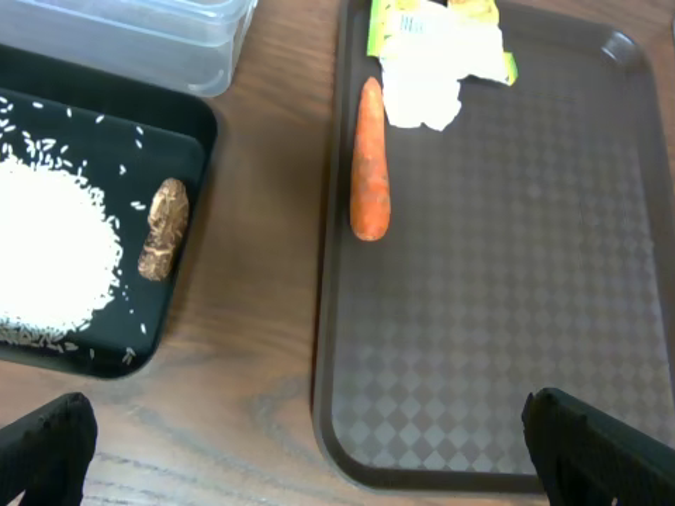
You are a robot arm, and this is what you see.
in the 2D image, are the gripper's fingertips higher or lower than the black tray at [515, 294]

lower

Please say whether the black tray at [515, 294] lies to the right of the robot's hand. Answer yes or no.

yes

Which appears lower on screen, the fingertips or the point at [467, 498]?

the point at [467, 498]

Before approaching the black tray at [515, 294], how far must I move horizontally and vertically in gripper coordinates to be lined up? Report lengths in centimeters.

15.7 to the right, 11.0 down

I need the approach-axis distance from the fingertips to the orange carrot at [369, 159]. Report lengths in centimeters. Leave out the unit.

25.6

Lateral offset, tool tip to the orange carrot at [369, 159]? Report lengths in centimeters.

4.2 to the right

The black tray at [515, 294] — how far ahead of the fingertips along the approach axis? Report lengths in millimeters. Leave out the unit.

231

